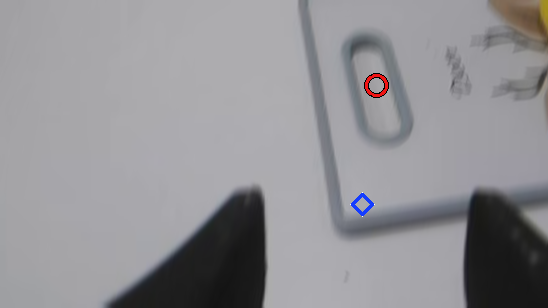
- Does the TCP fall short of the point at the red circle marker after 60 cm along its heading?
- no
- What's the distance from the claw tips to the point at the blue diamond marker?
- approximately 27.2 cm
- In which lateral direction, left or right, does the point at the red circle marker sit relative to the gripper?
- right
